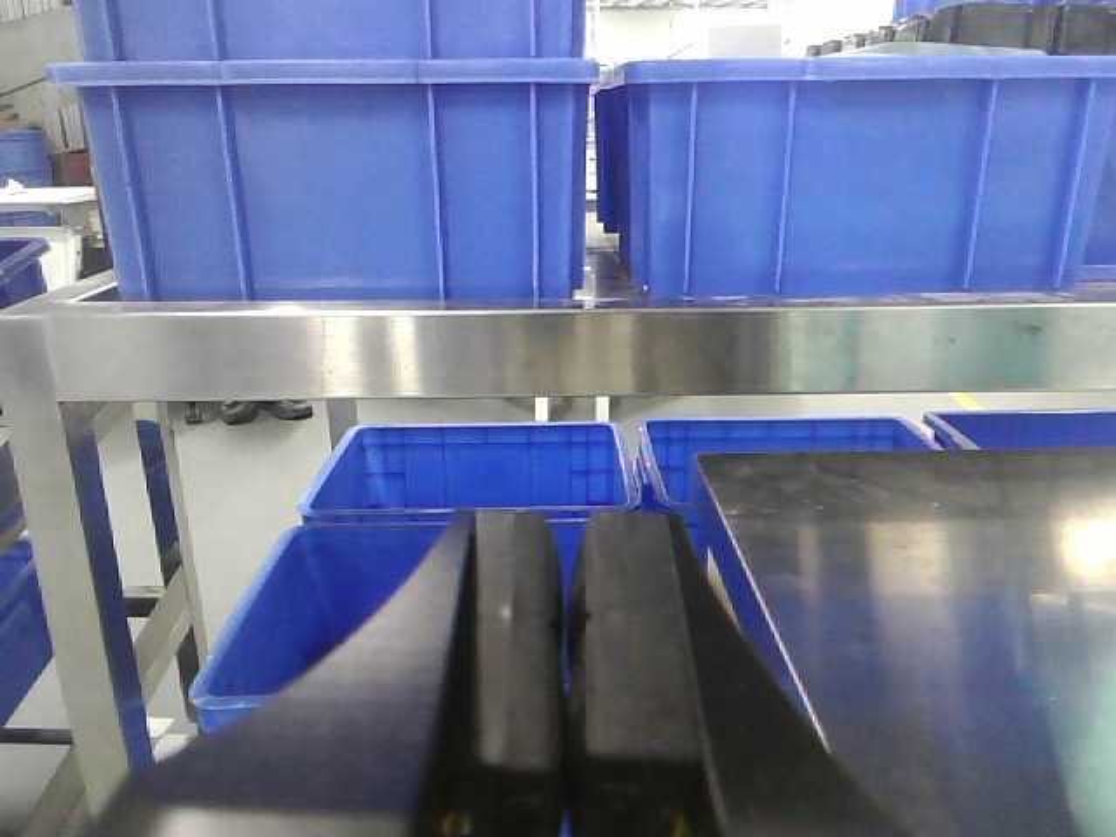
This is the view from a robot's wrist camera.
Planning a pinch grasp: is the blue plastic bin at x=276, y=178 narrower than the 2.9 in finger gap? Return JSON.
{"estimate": false}

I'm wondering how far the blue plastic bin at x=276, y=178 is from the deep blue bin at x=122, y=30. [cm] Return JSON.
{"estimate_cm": 12.4}

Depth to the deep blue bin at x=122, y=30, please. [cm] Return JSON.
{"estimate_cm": 53.9}

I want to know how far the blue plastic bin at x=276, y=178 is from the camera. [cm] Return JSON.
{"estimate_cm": 56.8}

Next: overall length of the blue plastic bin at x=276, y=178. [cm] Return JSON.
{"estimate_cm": 31.6}

